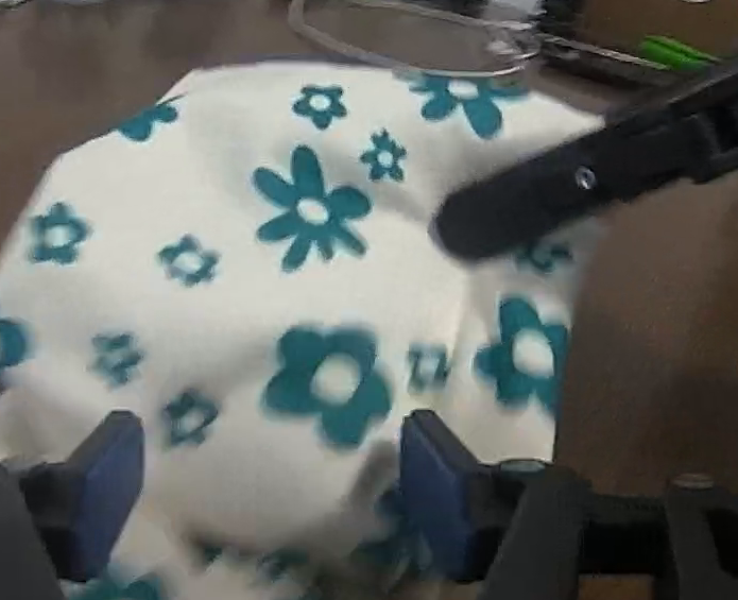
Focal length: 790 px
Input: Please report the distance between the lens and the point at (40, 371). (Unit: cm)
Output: Roughly 17.1 centimeters.
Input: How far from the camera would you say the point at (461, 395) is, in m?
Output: Roughly 0.186 meters.
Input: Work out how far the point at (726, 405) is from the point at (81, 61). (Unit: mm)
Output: Roughly 482 millimeters.
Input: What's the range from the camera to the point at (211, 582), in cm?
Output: Roughly 16.7 centimeters.
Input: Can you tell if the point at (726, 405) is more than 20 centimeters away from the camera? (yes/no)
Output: Yes.
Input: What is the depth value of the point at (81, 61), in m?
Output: Roughly 0.538 meters.
